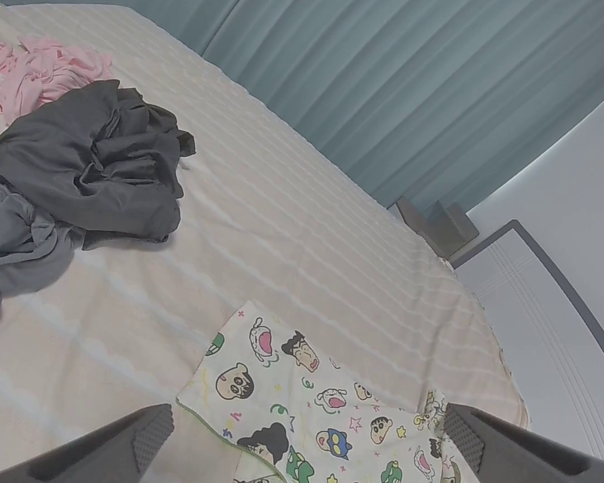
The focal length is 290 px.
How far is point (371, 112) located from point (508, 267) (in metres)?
1.003

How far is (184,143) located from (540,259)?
55.20 inches

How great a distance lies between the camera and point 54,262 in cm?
21.8

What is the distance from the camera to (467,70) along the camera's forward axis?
1186 millimetres

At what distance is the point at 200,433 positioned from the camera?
232mm

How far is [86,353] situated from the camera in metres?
0.212

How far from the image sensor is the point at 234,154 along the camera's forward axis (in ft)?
2.143

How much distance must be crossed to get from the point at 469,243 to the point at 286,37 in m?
1.396

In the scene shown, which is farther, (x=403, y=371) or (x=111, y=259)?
(x=403, y=371)

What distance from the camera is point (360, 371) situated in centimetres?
45.4

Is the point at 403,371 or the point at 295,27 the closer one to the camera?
the point at 403,371

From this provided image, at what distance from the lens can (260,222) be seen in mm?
539

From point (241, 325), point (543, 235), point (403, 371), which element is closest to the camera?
point (241, 325)

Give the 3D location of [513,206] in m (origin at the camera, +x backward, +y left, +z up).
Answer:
(-1.352, -1.151, 0.209)

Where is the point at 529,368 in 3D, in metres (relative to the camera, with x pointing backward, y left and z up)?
(-0.818, -0.838, -0.451)

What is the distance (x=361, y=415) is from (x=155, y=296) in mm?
329

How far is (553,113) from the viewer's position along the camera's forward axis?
1230 mm

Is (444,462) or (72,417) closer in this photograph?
(72,417)

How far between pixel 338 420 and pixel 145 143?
44.9 cm

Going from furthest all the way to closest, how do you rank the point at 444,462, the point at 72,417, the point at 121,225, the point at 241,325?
the point at 444,462, the point at 241,325, the point at 121,225, the point at 72,417

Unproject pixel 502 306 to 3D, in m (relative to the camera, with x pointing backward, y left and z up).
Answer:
(-1.071, -0.871, -0.268)

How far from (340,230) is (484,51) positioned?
1240 millimetres

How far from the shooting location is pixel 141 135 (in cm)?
33.3
